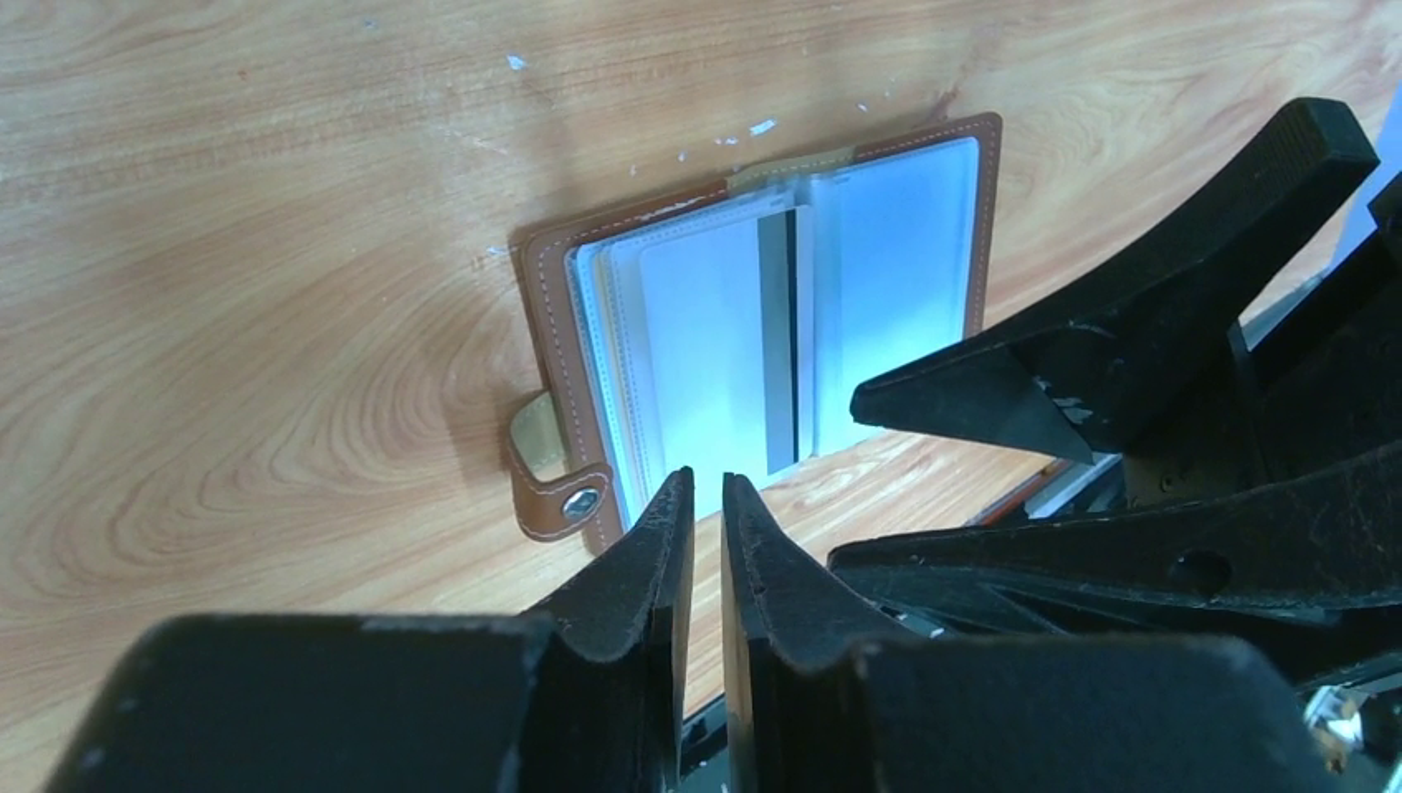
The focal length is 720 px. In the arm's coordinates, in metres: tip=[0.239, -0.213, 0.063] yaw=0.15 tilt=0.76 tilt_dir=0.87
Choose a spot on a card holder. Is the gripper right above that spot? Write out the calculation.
Card holder: at (703, 362)
Spot straight below the gripper: (594, 403)
Error right in the picture ≈ 0.032 m
Error up in the picture ≈ 0.006 m
Picture right, in the arm's axes = (cos(yaw), sin(yaw)) = (cos(0.15), sin(0.15)) = (0.989, 0.149)
Picture up, in the arm's axes = (-sin(yaw), cos(yaw)) = (-0.149, 0.989)
Move = error right · picture right + error up · picture up = 0.032 · (0.989, 0.149) + 0.006 · (-0.149, 0.989) = (0.031, 0.011) m
New position = tip + move = (0.239, -0.213) + (0.031, 0.011) = (0.270, -0.202) m
Length of the move = √(0.031² + 0.011²) = 0.033 m
Lined up (within 0.02 m)? 0.033 ≥ 0.02, so no
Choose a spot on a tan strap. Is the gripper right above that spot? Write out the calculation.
Tan strap: at (562, 503)
Spot straight below the gripper: (594, 403)
Error right in the picture ≈ -0.019 m
Error up in the picture ≈ -0.012 m
Picture right, in the arm's axes = (cos(yaw), sin(yaw)) = (cos(0.15), sin(0.15)) = (0.989, 0.149)
Picture up, in the arm's axes = (-sin(yaw), cos(yaw)) = (-0.149, 0.989)
Move = error right · picture right + error up · picture up = -0.019 · (0.989, 0.149) + (-0.012) · (-0.149, 0.989) = (-0.017, -0.015) m
New position = tip + move = (0.239, -0.213) + (-0.017, -0.015) = (0.222, -0.228) m
Length of the move = √((-0.017)² + (-0.015)²) = 0.023 m
Lined up (within 0.02 m)? 0.023 ≥ 0.02, so no
